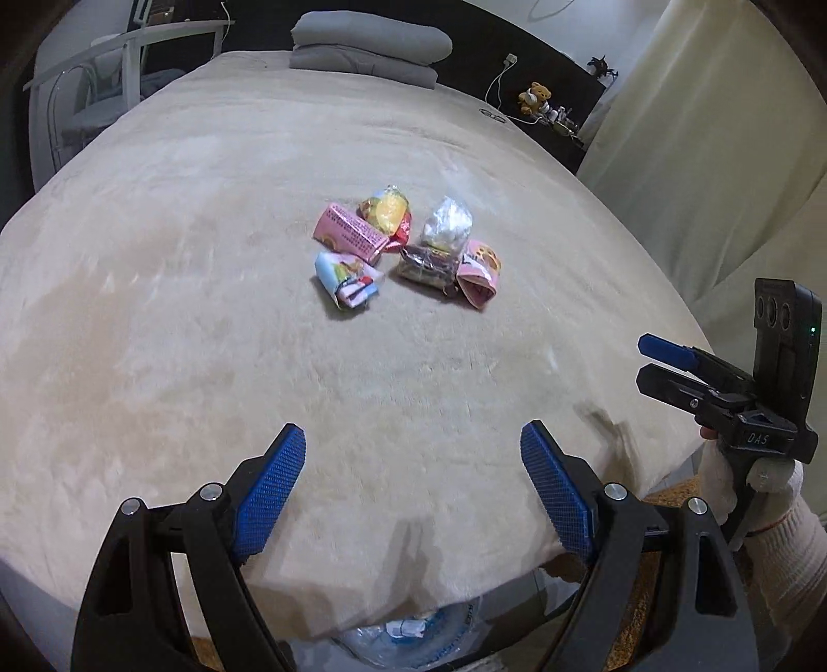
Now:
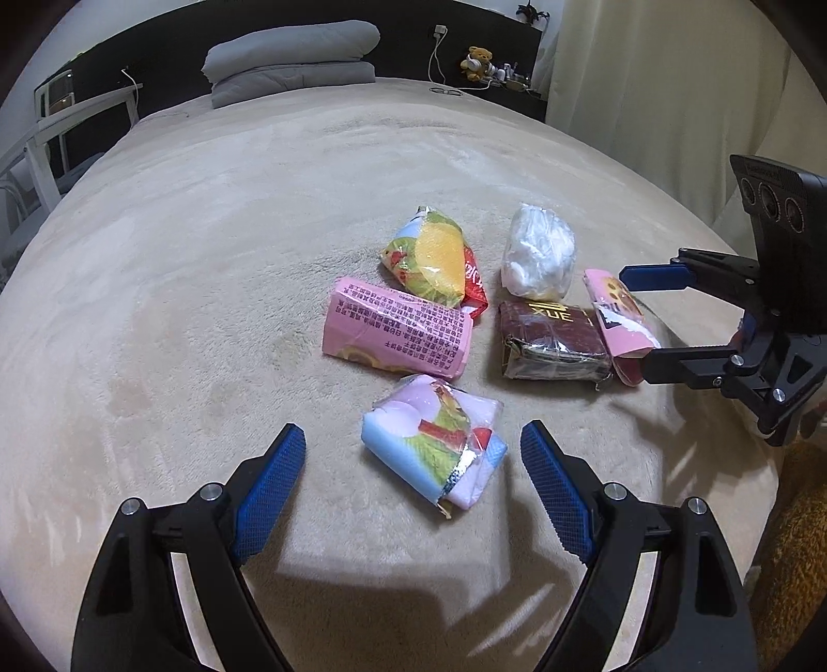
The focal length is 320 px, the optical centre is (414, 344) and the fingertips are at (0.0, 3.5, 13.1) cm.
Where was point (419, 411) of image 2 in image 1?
[343, 259]
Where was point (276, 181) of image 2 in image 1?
[319, 147]
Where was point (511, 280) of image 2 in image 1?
[423, 233]
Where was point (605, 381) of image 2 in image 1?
[450, 289]
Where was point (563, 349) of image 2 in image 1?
[427, 262]
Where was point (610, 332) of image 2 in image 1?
[462, 265]
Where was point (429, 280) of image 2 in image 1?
[379, 221]
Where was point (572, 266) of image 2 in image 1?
[465, 237]
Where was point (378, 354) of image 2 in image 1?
[337, 240]
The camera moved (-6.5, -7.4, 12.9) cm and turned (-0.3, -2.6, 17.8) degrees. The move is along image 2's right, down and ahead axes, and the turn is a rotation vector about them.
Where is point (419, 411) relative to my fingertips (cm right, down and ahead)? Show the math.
Match in image 1: (343, 259)
Lens distortion: small
With the camera's turn undone = (343, 259) rotated by (0.3, 2.6, -17.8) degrees = (335, 281)
Disparity in y = 281 - 411 = -130 px
Pixels from centre = 281 - 344 = -63 px
Depth = (focal length × move down - pixels from centre × move ahead) / disparity = (320 × (-7.4) - (-63) × 12.9) / (-130) = (-2368 - (-812.7)) / (-130) = -1555.3 / (-130) = 12.0 cm
Right of the camera = (x - centre x) × depth / focal length = (419 - 414) × 12.0 / 320 = 0.2 cm
Down from the camera = (y - centre y) × depth / focal length = (411 - 344) × 12.0 / 320 = 2.5 cm
From the fingertips = (right, down, depth) - fingertips = (0.2, 2.5, 12.0) - (0.0, 3.5, 13.1) = (0.2, -1.0, -1.1) cm
Is that point where the fingertips would close? maybe
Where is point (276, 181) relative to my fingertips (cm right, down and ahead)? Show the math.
Match in image 1: (319, 147)
Lens distortion: too large to triangulate
Depth ≈ 24.8 cm
Right of the camera ≈ -12.8 cm
Down from the camera ≈ -15.2 cm
From the fingertips = (right, down, depth) - fingertips = (-12.8, -15.2, 24.8) - (0.0, 3.5, 13.1) = (-12.8, -18.7, 11.7) cm
Is that point where the fingertips would close? no
